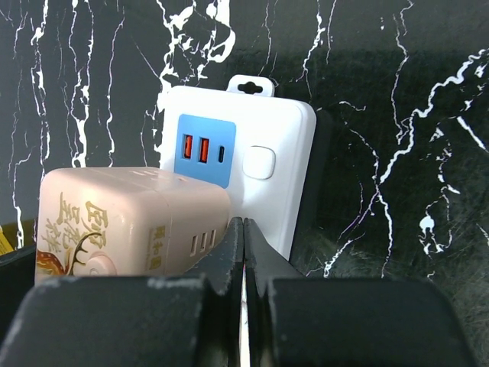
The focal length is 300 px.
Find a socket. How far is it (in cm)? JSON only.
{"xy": [267, 164], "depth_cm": 14.1}
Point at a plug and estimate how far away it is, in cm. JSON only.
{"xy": [131, 222], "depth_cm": 9.2}
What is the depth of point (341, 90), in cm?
15.2
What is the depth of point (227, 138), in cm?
14.8
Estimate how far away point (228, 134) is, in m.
0.15
